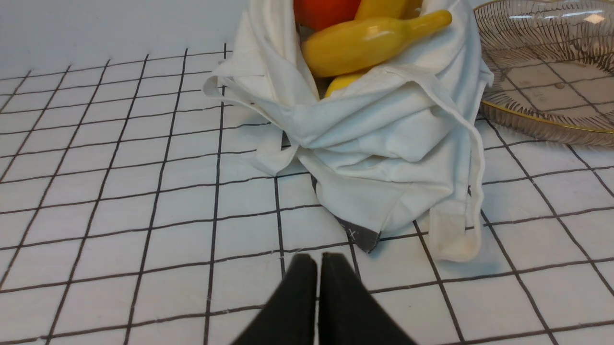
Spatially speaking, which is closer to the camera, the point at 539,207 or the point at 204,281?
the point at 204,281

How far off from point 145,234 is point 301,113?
0.14 meters

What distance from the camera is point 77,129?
418mm

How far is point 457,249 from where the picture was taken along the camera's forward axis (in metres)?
0.27

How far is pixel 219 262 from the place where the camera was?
11.34 inches

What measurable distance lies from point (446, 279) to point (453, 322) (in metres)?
0.03

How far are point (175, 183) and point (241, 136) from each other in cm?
7.5

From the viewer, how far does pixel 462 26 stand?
31.4 centimetres

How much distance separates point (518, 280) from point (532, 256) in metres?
0.02

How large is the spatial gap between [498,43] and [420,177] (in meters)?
0.25

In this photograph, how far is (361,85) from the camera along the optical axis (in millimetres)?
297

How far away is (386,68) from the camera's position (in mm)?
301

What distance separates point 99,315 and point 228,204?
0.367 feet

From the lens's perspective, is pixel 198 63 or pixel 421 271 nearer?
pixel 421 271

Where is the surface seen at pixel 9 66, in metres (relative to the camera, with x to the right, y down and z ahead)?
(-0.350, -0.131, 0.507)

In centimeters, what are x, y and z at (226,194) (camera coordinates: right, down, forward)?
(-6.4, 1.3, 33.7)

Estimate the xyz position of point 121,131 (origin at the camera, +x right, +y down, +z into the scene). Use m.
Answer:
(-0.177, -0.044, 0.411)

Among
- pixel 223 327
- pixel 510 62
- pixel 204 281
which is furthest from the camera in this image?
pixel 510 62

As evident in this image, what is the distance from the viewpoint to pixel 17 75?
1.666 ft

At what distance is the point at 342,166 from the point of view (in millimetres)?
330

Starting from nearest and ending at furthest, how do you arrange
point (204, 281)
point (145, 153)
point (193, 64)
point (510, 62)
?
point (204, 281) → point (145, 153) → point (510, 62) → point (193, 64)

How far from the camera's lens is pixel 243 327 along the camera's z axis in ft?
0.83

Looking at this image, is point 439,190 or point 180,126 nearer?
point 439,190
